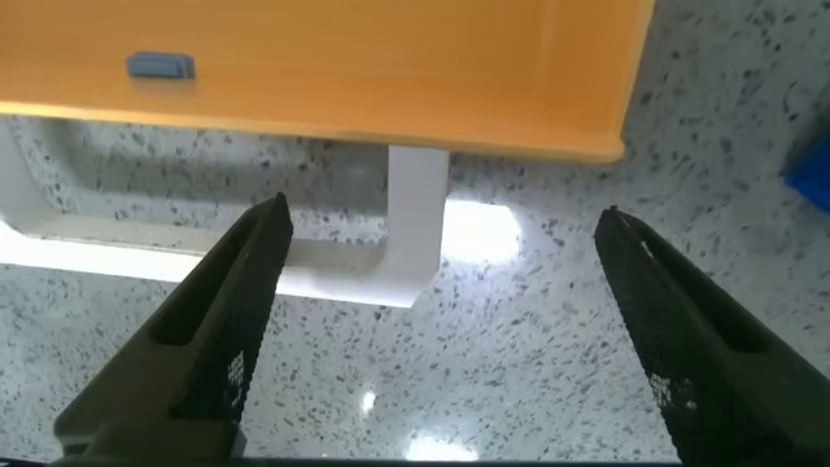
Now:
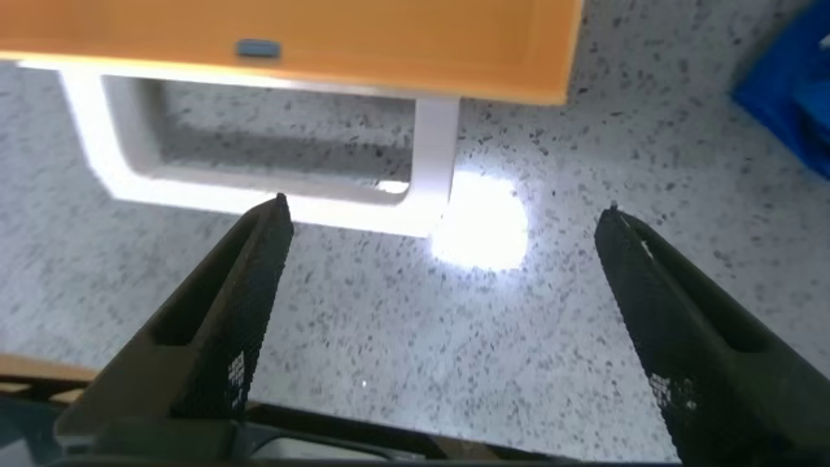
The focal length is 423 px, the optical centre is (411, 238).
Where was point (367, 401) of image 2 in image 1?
out of view
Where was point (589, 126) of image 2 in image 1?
hidden
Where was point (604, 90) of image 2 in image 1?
[631, 174]
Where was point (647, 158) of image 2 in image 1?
[682, 247]
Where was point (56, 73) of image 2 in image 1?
out of view
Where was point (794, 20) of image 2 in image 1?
out of view
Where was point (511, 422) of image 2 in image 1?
out of view
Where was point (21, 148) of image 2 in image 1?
out of view
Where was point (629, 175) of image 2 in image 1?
hidden
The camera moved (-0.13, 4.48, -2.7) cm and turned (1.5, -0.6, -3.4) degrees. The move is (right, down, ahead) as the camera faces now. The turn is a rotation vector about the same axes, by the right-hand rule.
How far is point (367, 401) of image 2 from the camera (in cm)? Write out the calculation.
In image 1: out of view, so can't triangulate
Depth by eye ≈ 25.3 cm
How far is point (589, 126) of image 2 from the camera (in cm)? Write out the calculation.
In image 1: hidden, so can't triangulate
Depth by eye ≈ 16.9 cm
